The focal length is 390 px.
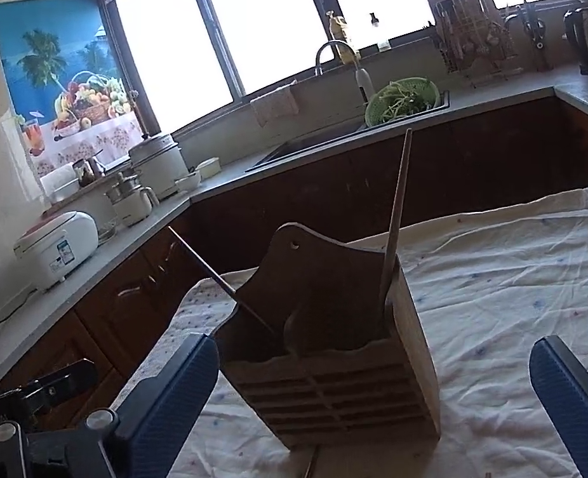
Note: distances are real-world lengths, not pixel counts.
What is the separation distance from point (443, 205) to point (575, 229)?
88.1cm

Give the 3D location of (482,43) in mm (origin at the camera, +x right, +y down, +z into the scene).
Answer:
(701, -768, 1252)

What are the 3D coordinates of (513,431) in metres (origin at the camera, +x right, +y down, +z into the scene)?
(0.160, 0.152, 0.239)

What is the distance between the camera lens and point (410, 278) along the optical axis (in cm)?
49.3

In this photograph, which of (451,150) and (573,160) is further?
(451,150)

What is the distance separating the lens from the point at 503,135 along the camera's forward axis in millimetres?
1071

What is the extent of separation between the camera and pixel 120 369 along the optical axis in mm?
1154

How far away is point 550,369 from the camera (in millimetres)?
85

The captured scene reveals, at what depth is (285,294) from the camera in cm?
31.8

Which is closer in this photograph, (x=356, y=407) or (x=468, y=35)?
(x=356, y=407)

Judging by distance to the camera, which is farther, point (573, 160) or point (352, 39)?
point (352, 39)

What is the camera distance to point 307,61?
192.7 centimetres

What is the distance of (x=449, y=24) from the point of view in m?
1.268

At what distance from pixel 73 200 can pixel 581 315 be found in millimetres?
1947

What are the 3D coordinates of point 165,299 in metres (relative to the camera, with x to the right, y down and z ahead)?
(-0.487, 0.223, 1.402)

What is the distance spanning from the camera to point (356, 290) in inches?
11.65

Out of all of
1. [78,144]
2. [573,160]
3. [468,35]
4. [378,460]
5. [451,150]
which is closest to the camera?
[378,460]

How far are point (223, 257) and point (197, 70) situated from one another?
1.203 meters

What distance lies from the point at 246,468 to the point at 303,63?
78.11 inches

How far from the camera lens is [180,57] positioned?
215.9cm

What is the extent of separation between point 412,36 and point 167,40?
1.484 meters

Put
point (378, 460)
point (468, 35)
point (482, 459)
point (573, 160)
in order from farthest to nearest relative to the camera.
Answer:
point (468, 35)
point (573, 160)
point (378, 460)
point (482, 459)

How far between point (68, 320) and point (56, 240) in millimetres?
368
